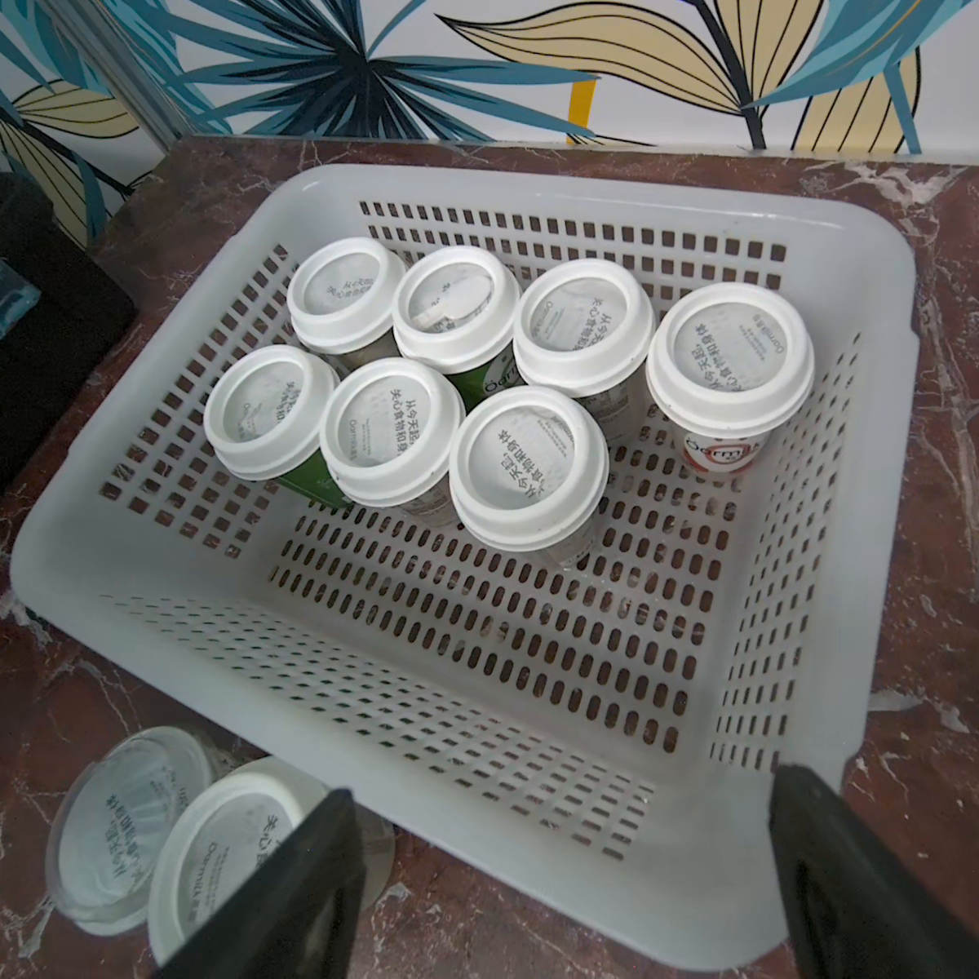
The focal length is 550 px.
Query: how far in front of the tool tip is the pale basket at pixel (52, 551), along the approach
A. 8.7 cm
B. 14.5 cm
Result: B.
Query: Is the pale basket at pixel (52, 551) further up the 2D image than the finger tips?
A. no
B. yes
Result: B.
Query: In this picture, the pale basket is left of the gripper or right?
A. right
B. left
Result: B.
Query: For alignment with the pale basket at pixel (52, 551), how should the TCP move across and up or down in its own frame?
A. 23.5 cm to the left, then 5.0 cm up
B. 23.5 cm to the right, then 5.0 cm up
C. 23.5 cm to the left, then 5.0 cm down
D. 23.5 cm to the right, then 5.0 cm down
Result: C.
